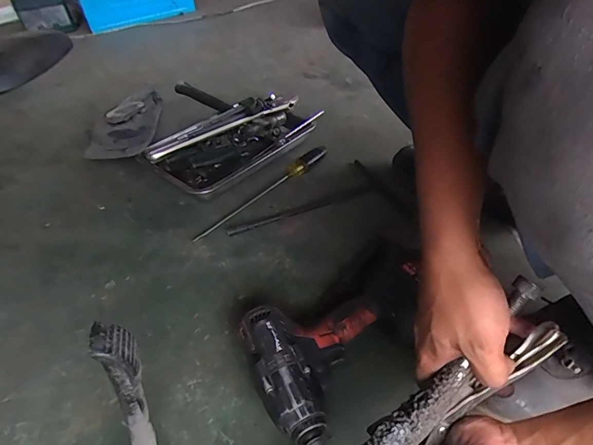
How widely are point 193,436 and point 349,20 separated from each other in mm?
539

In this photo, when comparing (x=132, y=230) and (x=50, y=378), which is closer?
(x=50, y=378)

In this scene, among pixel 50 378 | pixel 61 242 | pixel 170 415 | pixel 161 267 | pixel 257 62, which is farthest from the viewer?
pixel 257 62

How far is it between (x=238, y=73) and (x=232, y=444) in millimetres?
1159

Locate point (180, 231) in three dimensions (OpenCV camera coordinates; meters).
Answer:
(-0.211, 0.016, 0.716)

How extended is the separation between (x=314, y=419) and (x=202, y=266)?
0.331 metres

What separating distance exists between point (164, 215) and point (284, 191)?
237 mm

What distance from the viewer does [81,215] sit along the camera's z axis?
30.71 inches

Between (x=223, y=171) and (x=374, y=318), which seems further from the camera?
(x=223, y=171)

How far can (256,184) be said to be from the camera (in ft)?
2.690

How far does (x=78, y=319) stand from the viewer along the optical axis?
1.922 ft

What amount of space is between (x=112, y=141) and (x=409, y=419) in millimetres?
809

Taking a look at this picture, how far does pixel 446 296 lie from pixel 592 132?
0.165m

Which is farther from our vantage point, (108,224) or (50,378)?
(108,224)

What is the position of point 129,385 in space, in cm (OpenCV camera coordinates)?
(-14.5, 14.1, 34.2)

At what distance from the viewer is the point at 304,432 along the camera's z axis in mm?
394

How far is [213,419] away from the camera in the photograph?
18.08 inches

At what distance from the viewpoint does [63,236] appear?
2.401ft

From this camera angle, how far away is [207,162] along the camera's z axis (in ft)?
2.598

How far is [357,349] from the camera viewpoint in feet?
1.563

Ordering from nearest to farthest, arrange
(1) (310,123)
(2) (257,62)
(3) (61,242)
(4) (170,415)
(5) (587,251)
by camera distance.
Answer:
(5) (587,251) < (4) (170,415) < (3) (61,242) < (1) (310,123) < (2) (257,62)

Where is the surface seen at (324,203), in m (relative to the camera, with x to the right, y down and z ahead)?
(0.052, -0.036, 0.733)

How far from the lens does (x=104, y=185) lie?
83.3 centimetres
